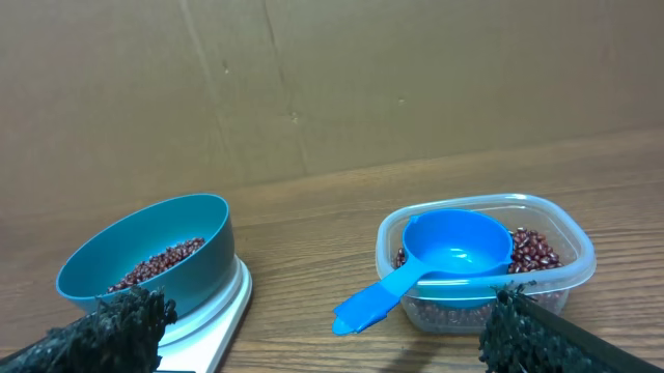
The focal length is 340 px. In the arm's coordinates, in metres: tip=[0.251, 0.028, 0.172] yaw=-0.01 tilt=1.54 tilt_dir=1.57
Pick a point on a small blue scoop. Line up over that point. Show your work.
Small blue scoop: at (458, 242)
Where the gripper would land: below the image
Error right in the image: about 0.092 m
Error up in the image: about 0.186 m
Image right, in the arm's axes = (cos(yaw), sin(yaw)) = (cos(-0.01), sin(-0.01)) = (1.000, -0.010)
Image up, in the arm's axes = (-sin(yaw), cos(yaw)) = (0.010, 1.000)
Move = error right * image right + error up * image up = 0.092 * (1.000, -0.010) + 0.186 * (0.010, 1.000) = (0.094, 0.185) m
Target = tip + move = (0.251, 0.028) + (0.094, 0.185) = (0.345, 0.213) m
Length of the move = sqrt(0.094^2 + 0.185^2) = 0.208 m
Lined up already (within 0.02 m)? 0.208 >= 0.02, so no
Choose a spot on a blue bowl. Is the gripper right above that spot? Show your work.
Blue bowl: at (185, 218)
Where the gripper would land: below the image
Error right in the image: about -0.208 m
Error up in the image: about 0.285 m
Image right, in the arm's axes = (cos(yaw), sin(yaw)) = (cos(-0.01), sin(-0.01)) = (1.000, -0.010)
Image up, in the arm's axes = (-sin(yaw), cos(yaw)) = (0.010, 1.000)
Move = error right * image right + error up * image up = -0.208 * (1.000, -0.010) + 0.285 * (0.010, 1.000) = (-0.205, 0.287) m
Target = tip + move = (0.251, 0.028) + (-0.205, 0.287) = (0.046, 0.315) m
Length of the move = sqrt((-0.205)^2 + 0.287^2) = 0.353 m
Lined up (within 0.02 m)? 0.353 >= 0.02, so no
